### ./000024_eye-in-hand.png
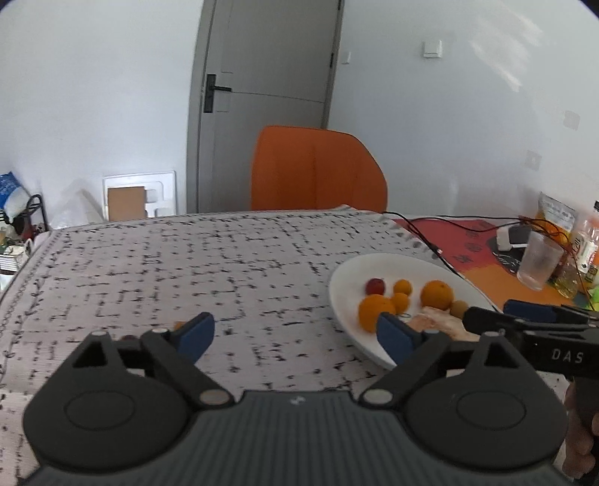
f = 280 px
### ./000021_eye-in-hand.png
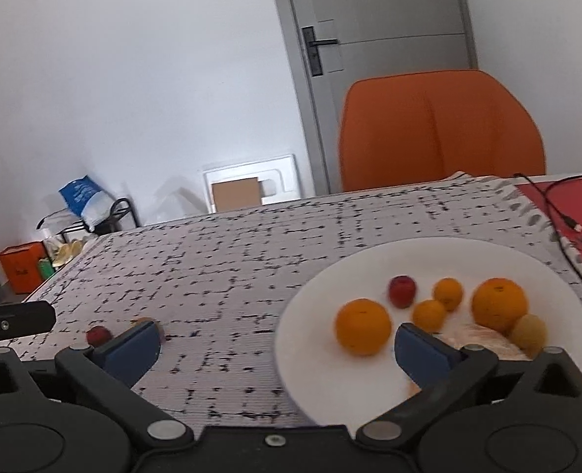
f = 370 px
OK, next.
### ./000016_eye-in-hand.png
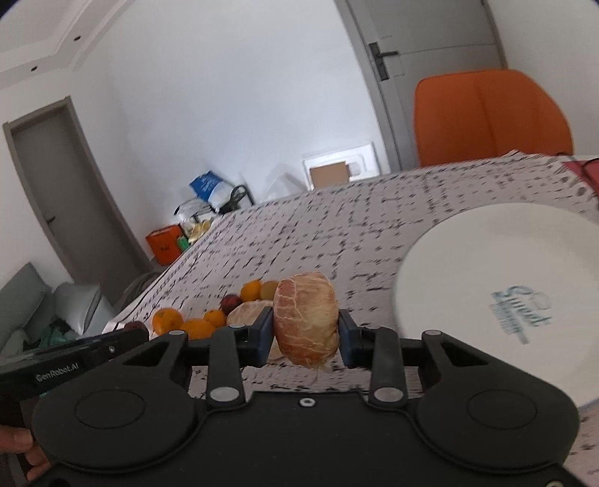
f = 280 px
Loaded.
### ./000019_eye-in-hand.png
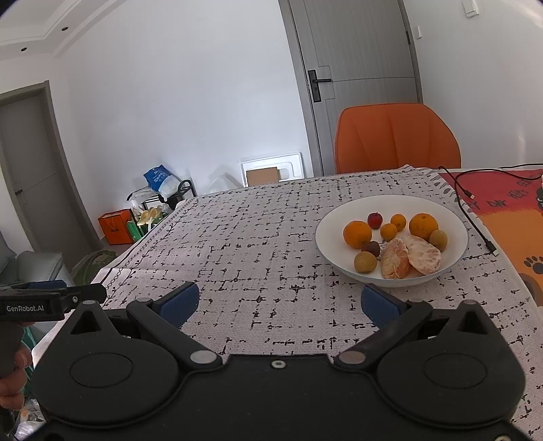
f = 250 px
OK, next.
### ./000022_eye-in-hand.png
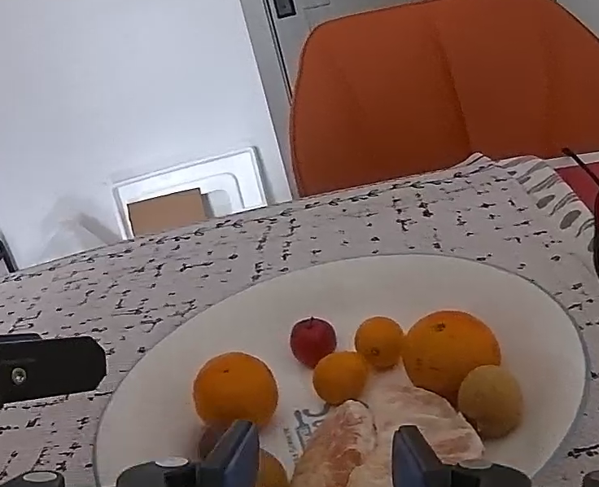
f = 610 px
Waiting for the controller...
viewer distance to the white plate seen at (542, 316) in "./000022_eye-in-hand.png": 24.7 cm
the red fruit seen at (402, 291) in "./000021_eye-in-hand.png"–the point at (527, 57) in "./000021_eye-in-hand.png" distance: 124.1 cm
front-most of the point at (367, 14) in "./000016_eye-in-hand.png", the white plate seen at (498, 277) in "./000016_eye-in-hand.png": the white plate seen at (498, 277) in "./000016_eye-in-hand.png"
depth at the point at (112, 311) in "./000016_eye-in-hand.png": 131.6 cm
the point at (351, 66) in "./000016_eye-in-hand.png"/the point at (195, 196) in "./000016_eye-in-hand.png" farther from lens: the point at (195, 196) in "./000016_eye-in-hand.png"
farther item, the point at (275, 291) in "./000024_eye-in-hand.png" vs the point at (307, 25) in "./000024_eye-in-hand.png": the point at (307, 25) in "./000024_eye-in-hand.png"
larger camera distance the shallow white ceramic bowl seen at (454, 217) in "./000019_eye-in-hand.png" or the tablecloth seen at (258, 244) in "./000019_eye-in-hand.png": the tablecloth
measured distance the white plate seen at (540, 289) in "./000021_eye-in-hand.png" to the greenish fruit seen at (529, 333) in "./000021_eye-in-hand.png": 4.7 cm
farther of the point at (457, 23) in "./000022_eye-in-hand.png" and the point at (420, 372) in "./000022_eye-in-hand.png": the point at (457, 23) in "./000022_eye-in-hand.png"
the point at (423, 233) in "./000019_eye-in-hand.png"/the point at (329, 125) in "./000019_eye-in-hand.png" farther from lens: the point at (329, 125) in "./000019_eye-in-hand.png"
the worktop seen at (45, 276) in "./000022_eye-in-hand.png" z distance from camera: 57.8 cm
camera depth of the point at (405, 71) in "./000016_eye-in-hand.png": 127.9 cm
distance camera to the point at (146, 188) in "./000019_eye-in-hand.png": 196.2 cm
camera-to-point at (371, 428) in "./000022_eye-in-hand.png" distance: 22.8 cm
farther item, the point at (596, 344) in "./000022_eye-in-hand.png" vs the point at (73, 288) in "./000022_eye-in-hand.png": the point at (73, 288) in "./000022_eye-in-hand.png"
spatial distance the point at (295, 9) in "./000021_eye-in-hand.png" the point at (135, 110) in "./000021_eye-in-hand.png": 94.6 cm
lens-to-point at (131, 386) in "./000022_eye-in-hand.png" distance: 27.5 cm
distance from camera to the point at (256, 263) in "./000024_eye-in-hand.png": 36.4 cm
